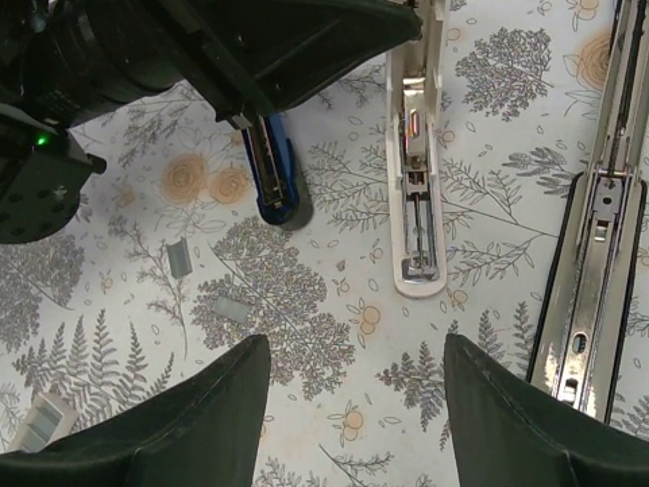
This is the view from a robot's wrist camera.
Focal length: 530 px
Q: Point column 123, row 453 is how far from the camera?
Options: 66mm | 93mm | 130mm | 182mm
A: 66mm
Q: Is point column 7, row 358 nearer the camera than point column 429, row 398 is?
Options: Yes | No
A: No
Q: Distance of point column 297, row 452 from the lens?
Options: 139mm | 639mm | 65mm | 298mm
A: 298mm
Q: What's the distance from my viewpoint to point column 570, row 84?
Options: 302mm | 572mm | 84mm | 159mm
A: 302mm
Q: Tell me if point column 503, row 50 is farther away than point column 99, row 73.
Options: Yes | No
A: Yes
